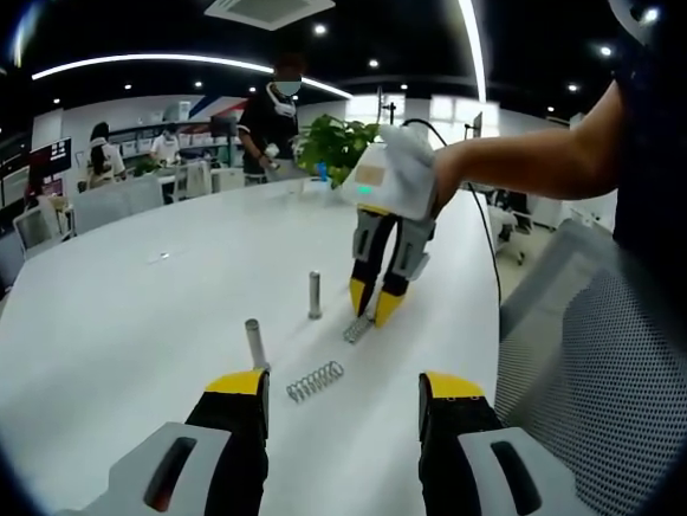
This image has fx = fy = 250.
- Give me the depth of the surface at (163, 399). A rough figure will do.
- Its depth is about 15 cm.
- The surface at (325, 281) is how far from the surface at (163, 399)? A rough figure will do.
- Best guess: 27 cm.
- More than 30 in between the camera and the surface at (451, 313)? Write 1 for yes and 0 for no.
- 0
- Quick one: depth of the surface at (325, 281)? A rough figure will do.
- About 37 cm.
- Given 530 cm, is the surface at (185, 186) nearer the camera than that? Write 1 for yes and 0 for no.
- 1
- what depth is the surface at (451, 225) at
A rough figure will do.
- Estimated at 71 cm.
